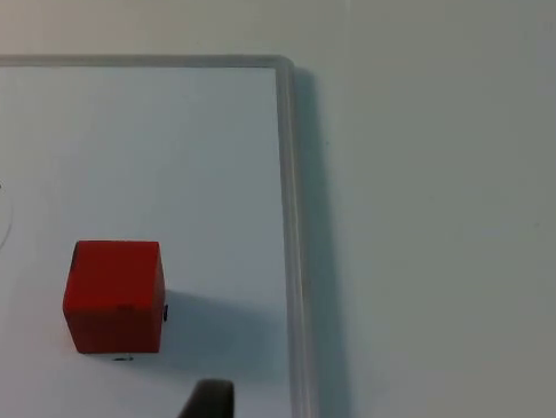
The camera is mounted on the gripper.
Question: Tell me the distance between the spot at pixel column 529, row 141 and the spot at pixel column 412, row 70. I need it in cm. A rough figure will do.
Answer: 12 cm.

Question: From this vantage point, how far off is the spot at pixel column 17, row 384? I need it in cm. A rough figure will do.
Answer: 41 cm.

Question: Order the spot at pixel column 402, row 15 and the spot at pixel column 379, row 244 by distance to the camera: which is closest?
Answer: The spot at pixel column 379, row 244.

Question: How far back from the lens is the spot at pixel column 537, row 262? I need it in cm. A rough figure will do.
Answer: 49 cm.

